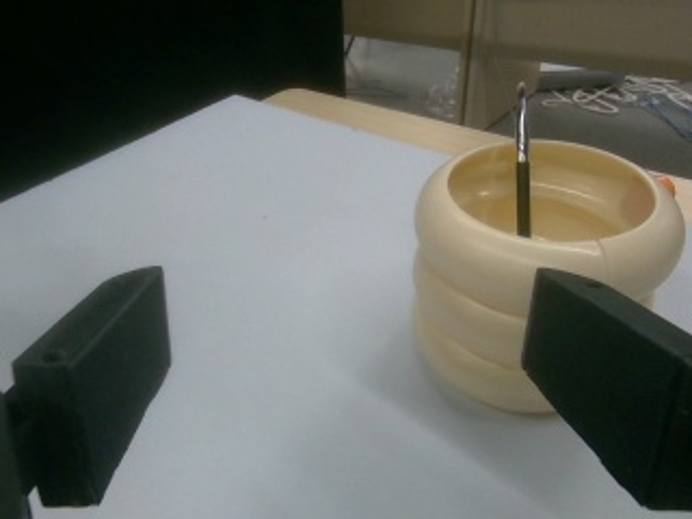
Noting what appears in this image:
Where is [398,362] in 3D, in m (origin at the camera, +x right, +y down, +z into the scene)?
(0.028, 0.057, 0.263)

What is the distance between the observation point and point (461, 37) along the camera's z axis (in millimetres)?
1680

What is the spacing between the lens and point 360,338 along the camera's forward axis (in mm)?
276

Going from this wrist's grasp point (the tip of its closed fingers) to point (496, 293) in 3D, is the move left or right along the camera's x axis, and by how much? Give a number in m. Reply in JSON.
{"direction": "right", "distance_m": 0.059}

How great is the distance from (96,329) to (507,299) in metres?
0.156

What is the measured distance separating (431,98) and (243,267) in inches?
83.25

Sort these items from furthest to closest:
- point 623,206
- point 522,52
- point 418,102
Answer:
point 418,102 → point 522,52 → point 623,206

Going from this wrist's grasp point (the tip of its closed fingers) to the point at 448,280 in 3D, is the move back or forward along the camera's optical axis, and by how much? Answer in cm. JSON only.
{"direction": "forward", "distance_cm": 9.1}

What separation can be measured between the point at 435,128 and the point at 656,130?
68.70 inches

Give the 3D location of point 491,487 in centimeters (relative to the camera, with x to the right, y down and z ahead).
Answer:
(6.3, 9.9, 21.0)

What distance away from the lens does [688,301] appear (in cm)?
28.8

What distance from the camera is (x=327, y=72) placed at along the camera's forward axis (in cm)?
136.0

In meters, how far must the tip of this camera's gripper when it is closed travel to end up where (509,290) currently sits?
0.095

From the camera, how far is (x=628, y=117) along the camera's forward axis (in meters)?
1.968

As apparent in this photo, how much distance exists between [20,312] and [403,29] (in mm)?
1876

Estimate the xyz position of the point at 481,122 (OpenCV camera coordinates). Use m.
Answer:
(0.529, -0.544, 1.913)

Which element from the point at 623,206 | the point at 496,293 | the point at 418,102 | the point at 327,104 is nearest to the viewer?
the point at 496,293

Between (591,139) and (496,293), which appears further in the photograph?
(591,139)

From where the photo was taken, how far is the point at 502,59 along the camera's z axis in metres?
1.686

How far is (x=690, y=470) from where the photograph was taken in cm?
7.2

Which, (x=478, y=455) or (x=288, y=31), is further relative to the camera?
(x=288, y=31)

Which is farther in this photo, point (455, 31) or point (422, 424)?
point (455, 31)

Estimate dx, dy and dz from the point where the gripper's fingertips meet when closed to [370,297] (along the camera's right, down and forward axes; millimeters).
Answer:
(17, 18, 189)

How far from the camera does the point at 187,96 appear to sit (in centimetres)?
93.0

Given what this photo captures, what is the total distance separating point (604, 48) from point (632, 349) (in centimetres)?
170.3

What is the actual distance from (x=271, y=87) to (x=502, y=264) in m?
1.153

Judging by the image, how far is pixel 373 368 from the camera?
0.853ft
